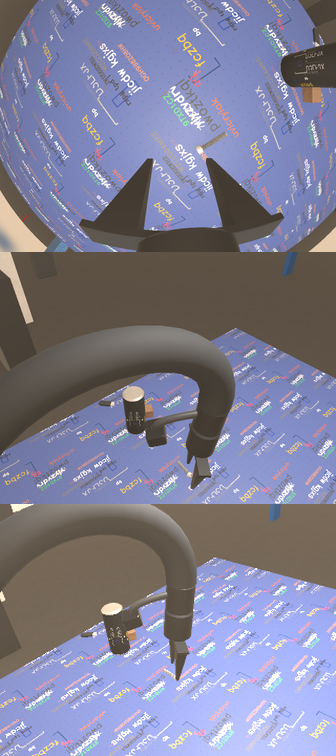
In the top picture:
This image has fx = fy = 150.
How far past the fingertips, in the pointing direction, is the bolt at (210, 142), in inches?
1.7 in more.
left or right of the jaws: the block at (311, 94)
It's right for the block at (311, 94).
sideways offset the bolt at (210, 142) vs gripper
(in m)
Just about 0.044 m right.
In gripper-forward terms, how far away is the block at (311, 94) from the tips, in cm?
3.0 cm more.
